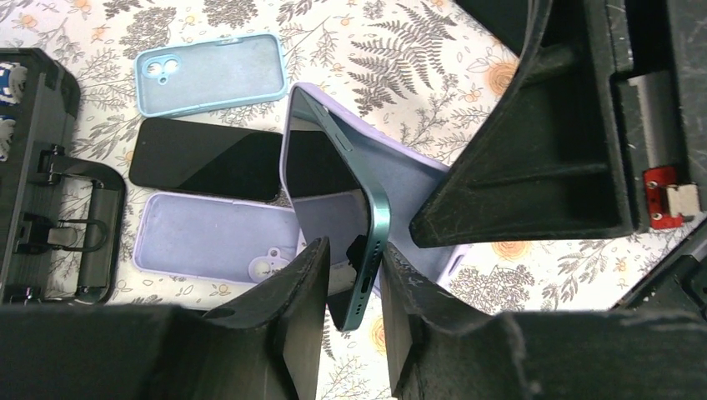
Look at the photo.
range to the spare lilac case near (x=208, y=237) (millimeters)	336
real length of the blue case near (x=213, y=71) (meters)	0.154
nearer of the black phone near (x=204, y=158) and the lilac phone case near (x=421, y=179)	lilac phone case
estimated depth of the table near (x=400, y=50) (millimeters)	388
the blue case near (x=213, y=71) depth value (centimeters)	37.4
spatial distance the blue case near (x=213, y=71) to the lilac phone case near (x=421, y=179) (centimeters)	30.8
